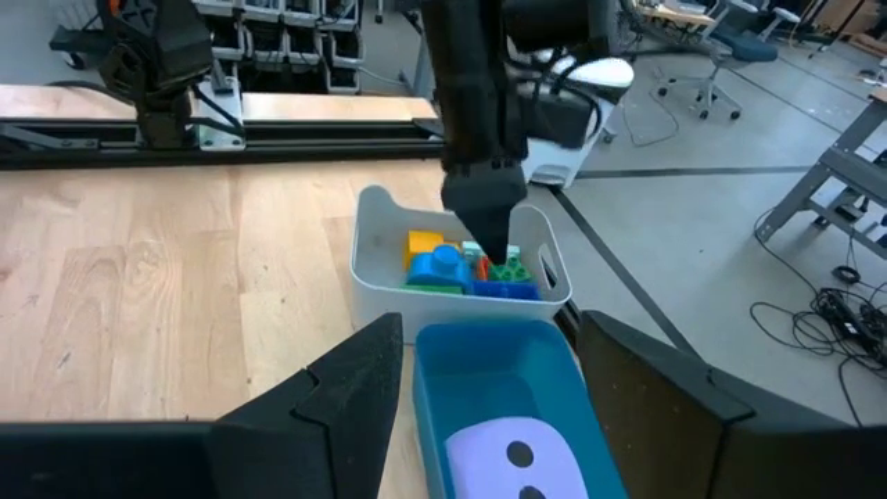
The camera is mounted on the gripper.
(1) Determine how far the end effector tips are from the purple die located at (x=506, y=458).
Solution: 195 millimetres
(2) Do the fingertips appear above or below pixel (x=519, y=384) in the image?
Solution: above
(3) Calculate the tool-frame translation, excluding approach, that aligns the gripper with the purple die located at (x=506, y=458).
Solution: 26 millimetres right and 157 millimetres down
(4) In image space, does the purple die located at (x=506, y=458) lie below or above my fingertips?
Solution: below
